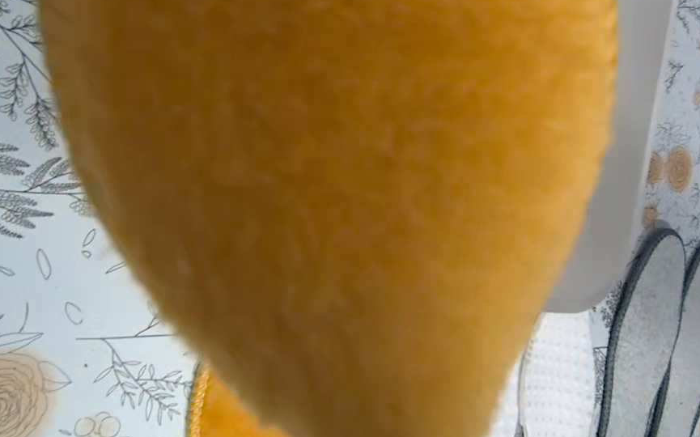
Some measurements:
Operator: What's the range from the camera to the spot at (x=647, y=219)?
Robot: 17.9 inches
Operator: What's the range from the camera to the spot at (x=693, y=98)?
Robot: 18.3 inches
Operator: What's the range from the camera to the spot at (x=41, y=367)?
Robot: 10.4 inches
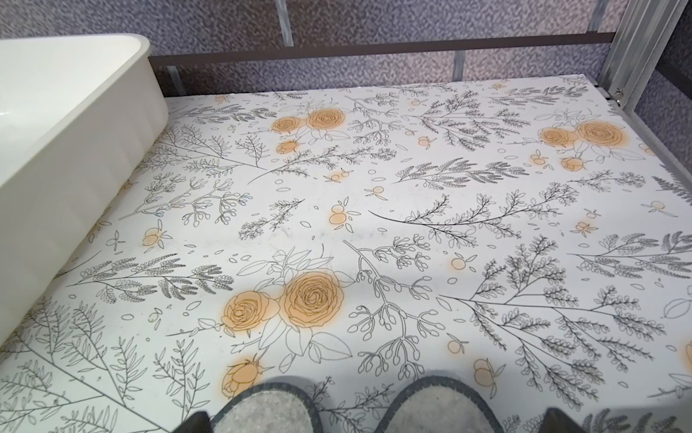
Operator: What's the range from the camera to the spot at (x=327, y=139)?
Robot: 12.9 inches
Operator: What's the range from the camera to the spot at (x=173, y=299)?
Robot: 8.5 inches
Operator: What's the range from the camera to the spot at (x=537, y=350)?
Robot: 6.5 inches
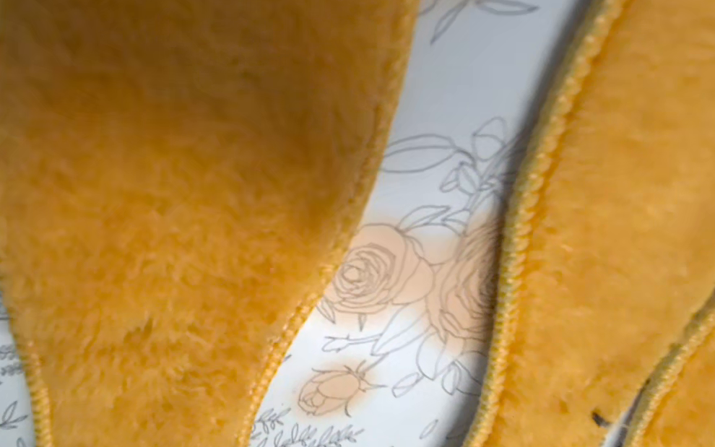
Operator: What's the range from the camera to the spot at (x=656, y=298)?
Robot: 6.3 inches
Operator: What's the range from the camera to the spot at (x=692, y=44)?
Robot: 5.0 inches
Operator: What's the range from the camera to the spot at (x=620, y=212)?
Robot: 5.6 inches
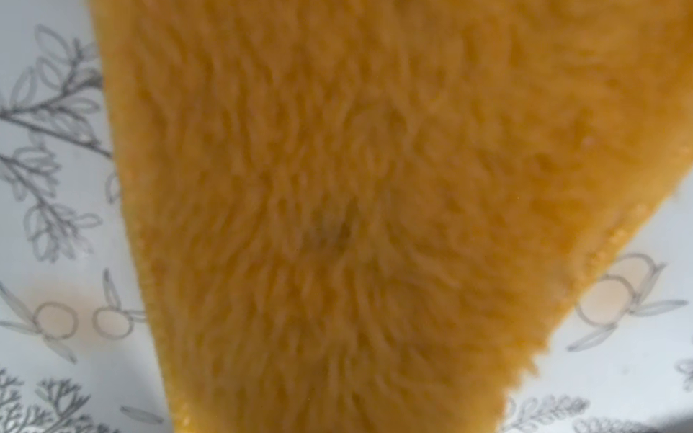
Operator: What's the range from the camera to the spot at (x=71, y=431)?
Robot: 3.3 inches
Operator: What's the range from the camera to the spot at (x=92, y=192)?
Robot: 2.6 inches
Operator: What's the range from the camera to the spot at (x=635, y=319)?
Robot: 3.5 inches
